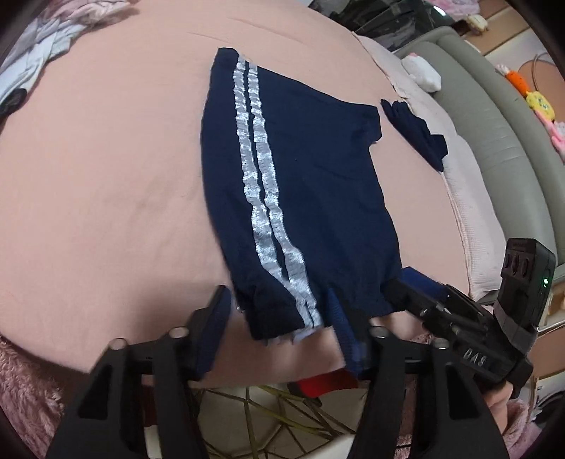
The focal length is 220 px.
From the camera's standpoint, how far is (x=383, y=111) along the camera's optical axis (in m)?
0.36

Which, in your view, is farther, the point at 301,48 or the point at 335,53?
the point at 335,53

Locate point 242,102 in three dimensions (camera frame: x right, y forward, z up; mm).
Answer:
(-34, 171, 120)

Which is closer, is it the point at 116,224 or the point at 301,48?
the point at 116,224

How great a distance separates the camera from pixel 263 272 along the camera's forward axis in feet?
0.42

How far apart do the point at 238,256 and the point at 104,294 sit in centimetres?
8.4

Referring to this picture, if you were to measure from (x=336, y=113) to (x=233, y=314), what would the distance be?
249 millimetres

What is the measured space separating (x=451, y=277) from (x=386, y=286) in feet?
0.78

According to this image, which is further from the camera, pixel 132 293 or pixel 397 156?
pixel 397 156

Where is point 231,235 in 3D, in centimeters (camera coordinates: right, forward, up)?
(-2.9, 13.1, 0.0)

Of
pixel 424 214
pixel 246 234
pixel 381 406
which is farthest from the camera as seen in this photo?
pixel 424 214

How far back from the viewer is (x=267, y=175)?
15.7 cm

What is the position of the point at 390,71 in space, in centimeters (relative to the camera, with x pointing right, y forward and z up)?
(45.3, 62.0, 66.8)

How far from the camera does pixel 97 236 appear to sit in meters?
0.09

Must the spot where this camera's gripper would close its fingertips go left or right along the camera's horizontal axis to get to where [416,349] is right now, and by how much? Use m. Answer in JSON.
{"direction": "right", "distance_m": 0.054}

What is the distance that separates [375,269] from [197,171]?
0.16 meters

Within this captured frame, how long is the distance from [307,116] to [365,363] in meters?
0.22

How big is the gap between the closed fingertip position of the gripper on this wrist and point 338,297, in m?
0.04

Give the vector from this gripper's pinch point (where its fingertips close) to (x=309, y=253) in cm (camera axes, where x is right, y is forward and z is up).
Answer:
(2.1, 2.0, 2.2)

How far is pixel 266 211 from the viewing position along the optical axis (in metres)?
0.15

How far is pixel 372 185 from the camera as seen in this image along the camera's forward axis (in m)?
0.22

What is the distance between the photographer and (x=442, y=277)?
26.8 centimetres

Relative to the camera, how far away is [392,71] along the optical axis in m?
0.63

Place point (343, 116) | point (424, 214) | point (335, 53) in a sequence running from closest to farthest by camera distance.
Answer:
point (343, 116) < point (424, 214) < point (335, 53)

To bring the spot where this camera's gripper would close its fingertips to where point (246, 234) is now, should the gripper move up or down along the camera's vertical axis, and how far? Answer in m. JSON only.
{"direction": "up", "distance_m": 0.035}

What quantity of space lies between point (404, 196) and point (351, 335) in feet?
0.85

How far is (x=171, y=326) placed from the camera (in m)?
0.10
